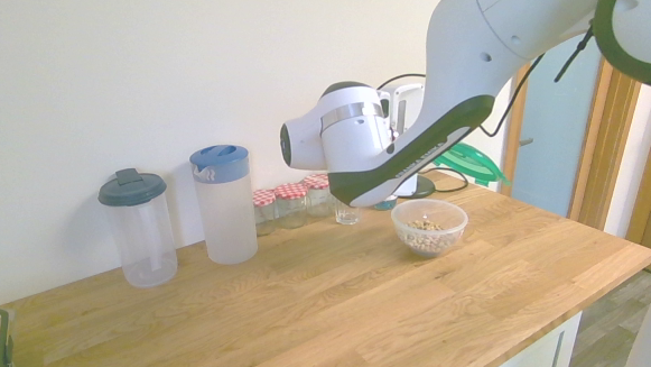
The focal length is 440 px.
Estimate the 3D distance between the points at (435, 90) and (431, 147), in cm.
6.7
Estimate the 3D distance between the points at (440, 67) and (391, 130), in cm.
28.3
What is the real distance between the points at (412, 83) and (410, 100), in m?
0.028
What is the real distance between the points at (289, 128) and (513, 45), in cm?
33.3
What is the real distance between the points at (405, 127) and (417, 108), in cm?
3.8
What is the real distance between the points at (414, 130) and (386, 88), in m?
0.256
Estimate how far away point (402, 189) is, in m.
0.793
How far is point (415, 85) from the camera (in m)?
0.741
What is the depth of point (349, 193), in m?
0.596
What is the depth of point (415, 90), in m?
0.746
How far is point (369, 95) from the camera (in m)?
0.616
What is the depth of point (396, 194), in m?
0.791
